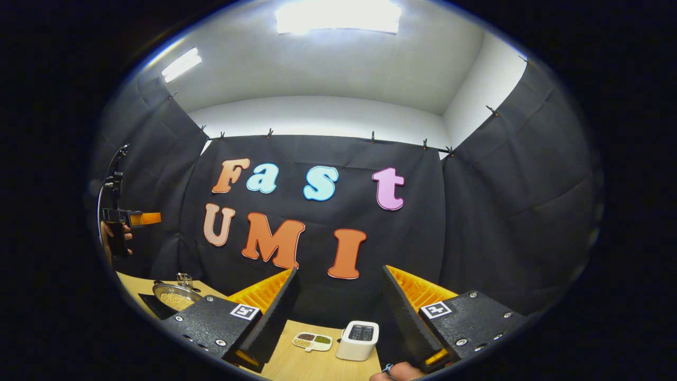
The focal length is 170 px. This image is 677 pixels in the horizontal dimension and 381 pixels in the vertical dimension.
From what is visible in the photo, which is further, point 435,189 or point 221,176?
point 221,176

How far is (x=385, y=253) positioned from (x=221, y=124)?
295.5 cm

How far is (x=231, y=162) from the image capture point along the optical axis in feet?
3.46

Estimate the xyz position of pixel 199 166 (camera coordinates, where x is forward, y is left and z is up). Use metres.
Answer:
(1.062, 1.183, 0.265)

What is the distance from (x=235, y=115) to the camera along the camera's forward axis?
6.867 feet

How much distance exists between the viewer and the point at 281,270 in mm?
759

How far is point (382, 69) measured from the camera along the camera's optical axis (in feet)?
5.13

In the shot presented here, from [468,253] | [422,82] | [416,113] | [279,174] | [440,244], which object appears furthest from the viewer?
[416,113]

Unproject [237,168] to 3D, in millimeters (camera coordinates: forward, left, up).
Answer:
(1030, 715, 211)

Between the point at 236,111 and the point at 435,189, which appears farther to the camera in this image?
the point at 236,111

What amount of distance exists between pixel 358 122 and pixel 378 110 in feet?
1.44

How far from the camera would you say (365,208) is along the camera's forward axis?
851mm

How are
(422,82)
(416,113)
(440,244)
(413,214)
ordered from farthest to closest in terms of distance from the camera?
(416,113), (422,82), (413,214), (440,244)

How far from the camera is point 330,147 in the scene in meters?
1.04

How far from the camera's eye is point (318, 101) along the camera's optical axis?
7.007 ft

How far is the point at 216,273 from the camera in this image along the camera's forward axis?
750mm

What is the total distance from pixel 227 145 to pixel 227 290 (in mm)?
1255

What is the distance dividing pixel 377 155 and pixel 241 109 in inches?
100.06

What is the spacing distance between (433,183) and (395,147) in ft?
1.17

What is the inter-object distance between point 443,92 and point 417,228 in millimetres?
2289

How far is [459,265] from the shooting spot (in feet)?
1.82

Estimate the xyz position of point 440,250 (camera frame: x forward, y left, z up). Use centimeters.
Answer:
(69.6, -50.5, -31.7)
